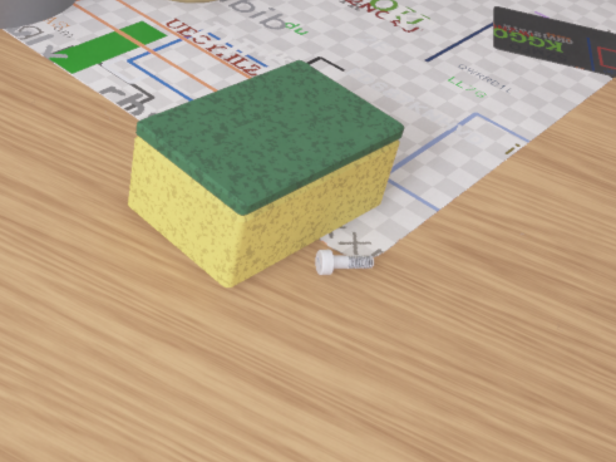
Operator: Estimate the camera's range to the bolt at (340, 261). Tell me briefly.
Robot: 36 centimetres from the camera.
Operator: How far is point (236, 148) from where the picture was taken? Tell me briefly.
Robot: Around 34 centimetres.
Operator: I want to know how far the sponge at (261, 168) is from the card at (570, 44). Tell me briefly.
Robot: I'd say 28 centimetres.
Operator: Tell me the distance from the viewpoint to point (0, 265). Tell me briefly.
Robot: I'd estimate 33 centimetres.
